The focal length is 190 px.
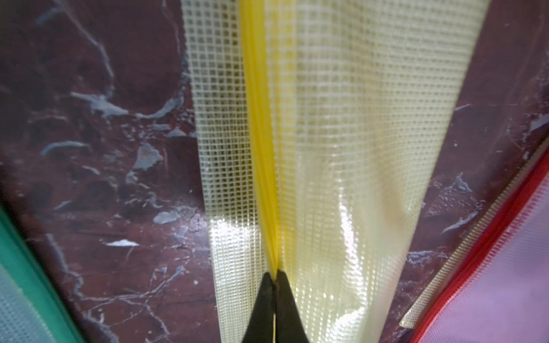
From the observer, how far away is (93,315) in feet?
0.380

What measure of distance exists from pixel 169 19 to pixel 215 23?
0.058ft

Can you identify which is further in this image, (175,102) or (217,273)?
(217,273)

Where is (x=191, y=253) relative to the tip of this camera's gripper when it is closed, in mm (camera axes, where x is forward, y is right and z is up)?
(19, -49, 4)

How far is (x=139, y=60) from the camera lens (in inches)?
3.08

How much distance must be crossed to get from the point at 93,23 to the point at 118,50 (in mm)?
10

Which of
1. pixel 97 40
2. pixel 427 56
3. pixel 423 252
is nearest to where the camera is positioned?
pixel 97 40

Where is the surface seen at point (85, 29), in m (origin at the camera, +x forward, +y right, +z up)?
(0.072, -0.071, 0.050)

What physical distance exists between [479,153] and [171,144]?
19.2 cm

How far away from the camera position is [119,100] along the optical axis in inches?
3.21

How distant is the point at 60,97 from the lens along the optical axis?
0.254ft

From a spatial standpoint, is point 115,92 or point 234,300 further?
point 234,300

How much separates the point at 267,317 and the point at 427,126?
0.126m

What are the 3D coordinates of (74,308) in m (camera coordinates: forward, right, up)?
(0.112, -0.117, -0.076)

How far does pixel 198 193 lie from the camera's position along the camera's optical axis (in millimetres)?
102

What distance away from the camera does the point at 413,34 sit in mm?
89

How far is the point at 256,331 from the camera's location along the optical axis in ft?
0.200

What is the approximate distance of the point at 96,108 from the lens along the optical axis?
81 millimetres

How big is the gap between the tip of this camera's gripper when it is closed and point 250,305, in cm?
6.1

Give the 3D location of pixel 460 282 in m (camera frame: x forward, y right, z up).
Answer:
(0.173, 0.170, -0.095)

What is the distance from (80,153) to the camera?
8.5cm

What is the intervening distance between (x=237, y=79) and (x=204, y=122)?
25mm

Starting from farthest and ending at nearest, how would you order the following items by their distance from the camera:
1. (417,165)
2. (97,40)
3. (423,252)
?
(423,252), (417,165), (97,40)

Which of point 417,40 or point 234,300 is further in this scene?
point 234,300

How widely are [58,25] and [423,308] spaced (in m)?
0.306

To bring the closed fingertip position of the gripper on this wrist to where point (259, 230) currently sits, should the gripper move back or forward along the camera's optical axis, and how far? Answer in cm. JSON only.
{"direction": "forward", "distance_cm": 2.2}

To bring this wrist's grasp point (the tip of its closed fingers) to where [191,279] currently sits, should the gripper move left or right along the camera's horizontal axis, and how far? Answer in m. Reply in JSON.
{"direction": "left", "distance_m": 0.052}
